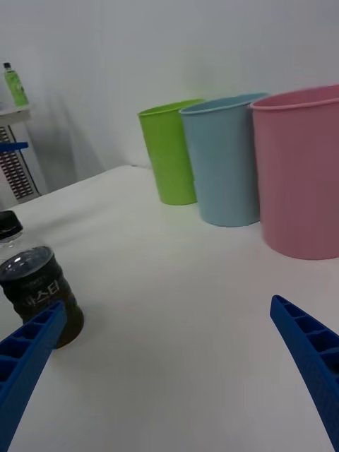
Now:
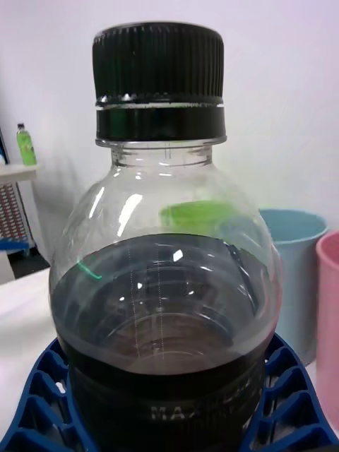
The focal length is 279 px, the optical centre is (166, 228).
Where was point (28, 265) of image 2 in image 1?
hidden
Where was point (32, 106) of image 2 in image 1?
[16, 45]
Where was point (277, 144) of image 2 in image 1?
[232, 36]
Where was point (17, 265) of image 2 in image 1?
hidden
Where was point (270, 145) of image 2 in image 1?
[226, 39]
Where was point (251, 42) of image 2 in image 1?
out of view
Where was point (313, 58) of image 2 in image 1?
out of view
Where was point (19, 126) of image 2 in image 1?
[5, 65]
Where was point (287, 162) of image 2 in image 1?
[241, 53]
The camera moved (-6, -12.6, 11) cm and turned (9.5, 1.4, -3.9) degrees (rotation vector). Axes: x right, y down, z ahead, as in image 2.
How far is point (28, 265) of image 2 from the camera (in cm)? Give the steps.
In image 1: hidden, so can't triangulate
Depth ~ 259.6 cm
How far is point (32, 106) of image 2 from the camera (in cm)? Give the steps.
In image 1: (16, 45)
Lens distortion: too large to triangulate
Depth ~ 165.9 cm
